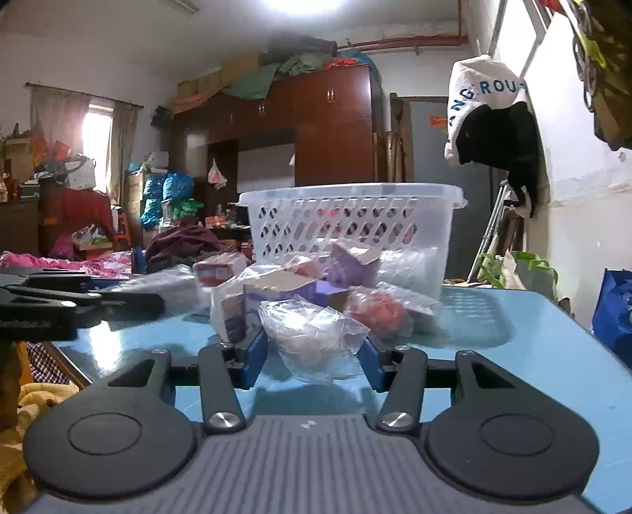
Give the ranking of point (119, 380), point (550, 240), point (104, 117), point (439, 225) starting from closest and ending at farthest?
point (119, 380) → point (439, 225) → point (550, 240) → point (104, 117)

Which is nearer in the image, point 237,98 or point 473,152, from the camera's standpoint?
point 473,152

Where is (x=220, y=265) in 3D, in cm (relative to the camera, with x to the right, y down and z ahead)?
(-9.5, 0.2, 29.2)

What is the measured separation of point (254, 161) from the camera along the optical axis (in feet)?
11.09

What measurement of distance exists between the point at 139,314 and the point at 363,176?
8.237 feet

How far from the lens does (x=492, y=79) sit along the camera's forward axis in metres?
1.06

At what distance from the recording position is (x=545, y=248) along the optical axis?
3.330ft

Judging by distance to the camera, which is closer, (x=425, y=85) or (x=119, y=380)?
(x=119, y=380)

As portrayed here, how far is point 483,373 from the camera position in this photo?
7.5 cm

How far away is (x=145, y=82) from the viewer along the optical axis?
311.6 cm

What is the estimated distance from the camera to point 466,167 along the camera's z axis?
2.39m

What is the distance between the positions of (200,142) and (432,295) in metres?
3.57

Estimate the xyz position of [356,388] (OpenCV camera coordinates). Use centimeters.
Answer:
(2.4, 7.1, 15.7)

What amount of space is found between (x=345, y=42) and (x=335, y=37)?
158 mm

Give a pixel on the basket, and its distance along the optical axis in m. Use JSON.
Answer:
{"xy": [351, 225], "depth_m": 0.311}

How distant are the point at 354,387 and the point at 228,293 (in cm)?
9.4

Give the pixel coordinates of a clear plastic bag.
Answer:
(311, 336)

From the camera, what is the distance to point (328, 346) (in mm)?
122

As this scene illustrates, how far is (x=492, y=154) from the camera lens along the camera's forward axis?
1.10 m
